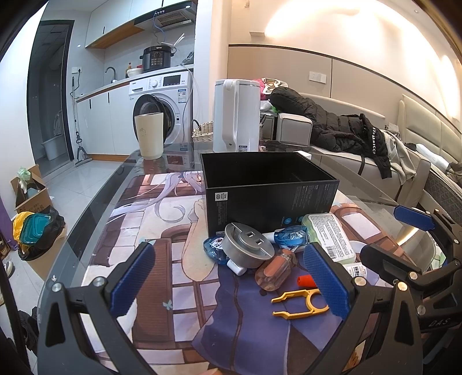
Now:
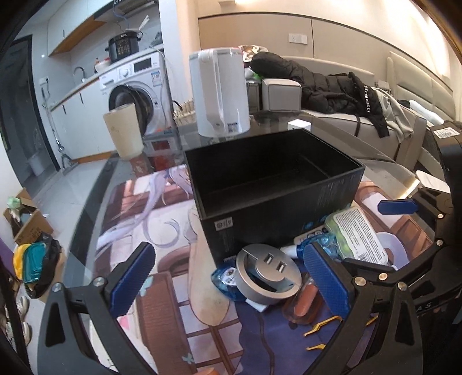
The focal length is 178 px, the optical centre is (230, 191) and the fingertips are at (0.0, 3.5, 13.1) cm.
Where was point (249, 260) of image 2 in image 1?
[235, 232]
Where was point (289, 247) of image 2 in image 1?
[269, 233]
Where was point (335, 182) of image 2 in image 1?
[309, 186]
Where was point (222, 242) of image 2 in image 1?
[217, 214]
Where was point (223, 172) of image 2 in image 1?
[228, 176]
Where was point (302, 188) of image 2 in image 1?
[282, 184]
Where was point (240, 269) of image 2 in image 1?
[228, 234]
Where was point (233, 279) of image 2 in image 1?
[221, 244]
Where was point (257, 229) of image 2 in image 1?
[245, 211]
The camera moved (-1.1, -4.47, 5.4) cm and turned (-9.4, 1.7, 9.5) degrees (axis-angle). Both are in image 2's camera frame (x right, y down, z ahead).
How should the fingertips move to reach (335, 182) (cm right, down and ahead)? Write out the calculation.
In image 1: (309, 186)
Lens distortion: significant, but it mostly cancels in the depth
With the camera's turn undone = (309, 186) rotated by (9.4, -1.7, -9.5) degrees = (300, 144)
Disparity in y = 144 − 182 = -38 px
Pixels from centre = 144 − 191 = -47 px
Depth = (focal length × move down − pixels from centre × move ahead) / disparity = (178 × (-4.47) − (-47) × 5.4) / (-38) = (-795.66 − (-253.8)) / (-38) = -541.86 / (-38) = 14.3 cm
Right of the camera ≈ 9.7 cm
Down from the camera ≈ -0.9 cm
From the fingertips = (right, down, depth) − fingertips = (9.7, -0.9, 14.3) − (0.0, 3.5, 13.1) = (9.7, -4.4, 1.2) cm
Between the fingers? no
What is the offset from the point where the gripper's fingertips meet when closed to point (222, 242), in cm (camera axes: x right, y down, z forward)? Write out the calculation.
In image 1: (217, 214)
Lens distortion: small
With the camera's turn undone = (217, 214) rotated by (9.4, -1.7, -9.5) degrees = (213, 187)
Disparity in y = 187 − 242 = -55 px
Pixels from centre = 187 − 191 = -4 px
Depth = (focal length × move down − pixels from centre × move ahead) / disparity = (178 × (-4.47) − (-4) × 5.4) / (-55) = (-795.66 − (-21.6)) / (-55) = -774.06 / (-55) = 14.1 cm
Right of the camera = (x − centre x) × depth / focal length = (222 − 230) × 14.1 / 178 = -0.6 cm
Down from the camera = (y − centre y) × depth / focal length = (242 − 191) × 14.1 / 178 = 4.0 cm
From the fingertips = (right, down, depth) − fingertips = (-0.6, 4.0, 14.1) − (0.0, 3.5, 13.1) = (-0.6, 0.5, 1.0) cm
Between the fingers? maybe
